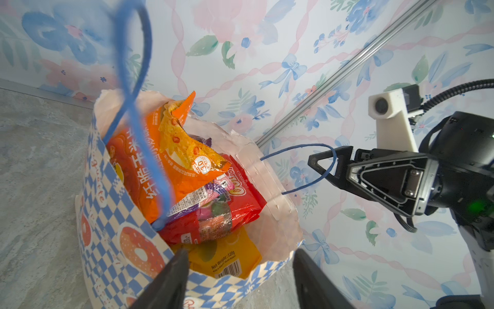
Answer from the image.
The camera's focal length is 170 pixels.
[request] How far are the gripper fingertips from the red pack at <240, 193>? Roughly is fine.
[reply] ~15 centimeters
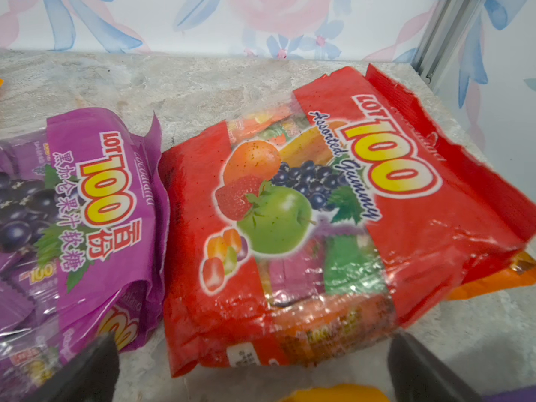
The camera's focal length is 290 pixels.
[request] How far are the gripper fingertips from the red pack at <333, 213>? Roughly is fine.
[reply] ~6 centimeters
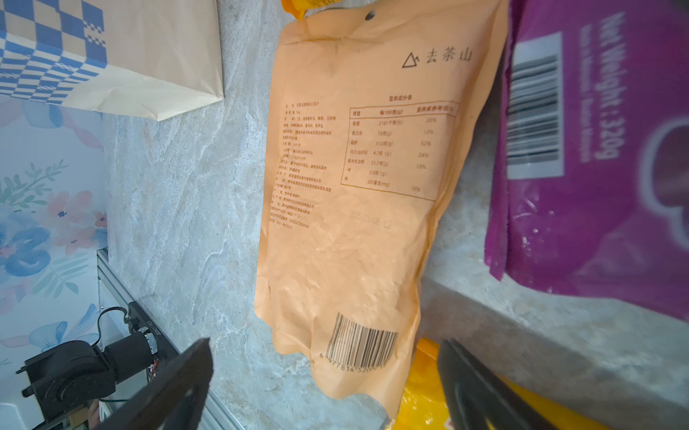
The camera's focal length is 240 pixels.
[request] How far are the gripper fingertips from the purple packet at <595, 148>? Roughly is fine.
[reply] ~12 centimeters
